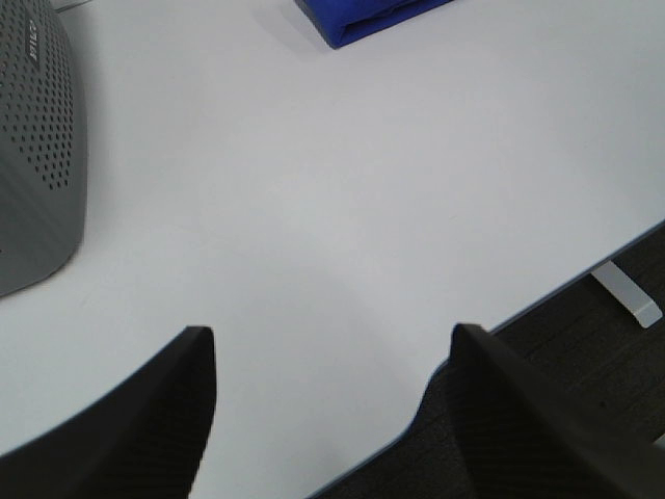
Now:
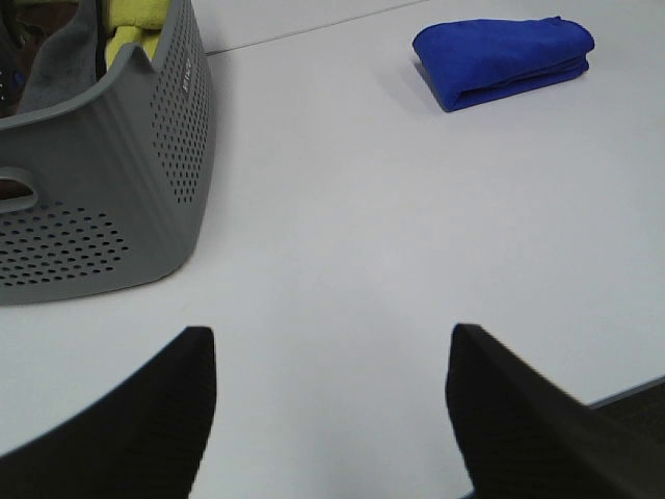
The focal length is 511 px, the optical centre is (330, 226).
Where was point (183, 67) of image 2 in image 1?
[26, 31]
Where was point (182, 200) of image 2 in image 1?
[55, 185]
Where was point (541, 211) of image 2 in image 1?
[440, 142]
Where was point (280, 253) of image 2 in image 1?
[180, 226]
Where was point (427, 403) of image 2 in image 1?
[355, 353]
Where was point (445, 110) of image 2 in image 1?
[332, 47]
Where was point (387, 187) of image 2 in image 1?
[284, 138]
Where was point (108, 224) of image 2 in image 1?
out of view
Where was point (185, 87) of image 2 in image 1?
[33, 55]
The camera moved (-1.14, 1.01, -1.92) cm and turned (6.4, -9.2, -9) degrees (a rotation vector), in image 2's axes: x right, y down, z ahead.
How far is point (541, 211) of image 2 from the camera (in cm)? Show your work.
Same point in image 1: (440, 142)
Lens distortion: small
With the camera's turn undone = (440, 142) rotated by (-6.4, 9.2, 9) degrees = (536, 222)
Disparity in y = 222 - 211 = 11 px
Pixels from centre = 222 - 226 = -4 px
Depth = (focal length * move down - pixels from centre * move ahead) / disparity = (511 * 1.01 - (-4) * (-1.92)) / 11 = (516.11 - 7.68) / 11 = 508.43 / 11 = 46.2 cm
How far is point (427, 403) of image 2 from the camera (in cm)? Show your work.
Same point in image 1: (355, 353)
Lens distortion: small
With the camera's turn undone = (355, 353) rotated by (-6.4, 9.2, 9) degrees = (415, 428)
Disparity in y = 428 - 403 = 25 px
Pixels from centre = 428 - 226 = 202 px
Depth = (focal length * move down - pixels from centre * move ahead) / disparity = (511 * 1.01 - 202 * (-1.92)) / 25 = (516.11 - (-387.84)) / 25 = 903.95 / 25 = 36.2 cm
